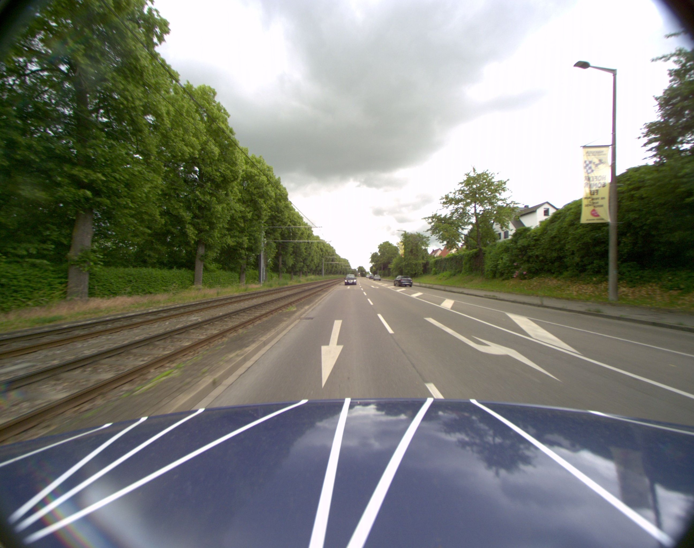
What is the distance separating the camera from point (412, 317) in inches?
359

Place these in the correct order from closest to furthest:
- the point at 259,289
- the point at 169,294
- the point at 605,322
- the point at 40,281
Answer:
the point at 605,322
the point at 40,281
the point at 169,294
the point at 259,289

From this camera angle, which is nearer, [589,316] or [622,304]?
[589,316]

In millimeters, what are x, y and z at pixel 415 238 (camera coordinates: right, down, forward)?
(13373, -7641, 48400)

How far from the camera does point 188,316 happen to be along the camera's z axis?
10.6 metres

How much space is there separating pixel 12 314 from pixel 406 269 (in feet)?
158

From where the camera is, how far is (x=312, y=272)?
73908 mm

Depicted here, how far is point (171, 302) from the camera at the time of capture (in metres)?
13.6

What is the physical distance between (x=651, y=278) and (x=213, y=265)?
28639 millimetres

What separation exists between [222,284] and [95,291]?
1132 cm

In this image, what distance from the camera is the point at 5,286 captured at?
8.31 metres

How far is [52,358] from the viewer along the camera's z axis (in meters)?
5.43

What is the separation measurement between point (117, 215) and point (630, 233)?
23773mm

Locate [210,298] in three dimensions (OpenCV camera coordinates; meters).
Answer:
(-9.50, 1.49, 16.77)

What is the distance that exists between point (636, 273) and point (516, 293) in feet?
19.5

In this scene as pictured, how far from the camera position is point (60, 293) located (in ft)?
33.6

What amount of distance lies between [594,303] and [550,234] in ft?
19.1

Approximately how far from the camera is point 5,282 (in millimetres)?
8403

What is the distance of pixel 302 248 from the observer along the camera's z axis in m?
49.6

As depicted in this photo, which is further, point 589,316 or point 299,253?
point 299,253

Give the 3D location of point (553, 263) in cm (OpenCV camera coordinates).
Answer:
(1470, -95, 1751)

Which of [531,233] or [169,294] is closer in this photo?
[169,294]

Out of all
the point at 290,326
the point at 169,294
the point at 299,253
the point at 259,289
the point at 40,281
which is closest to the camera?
the point at 290,326
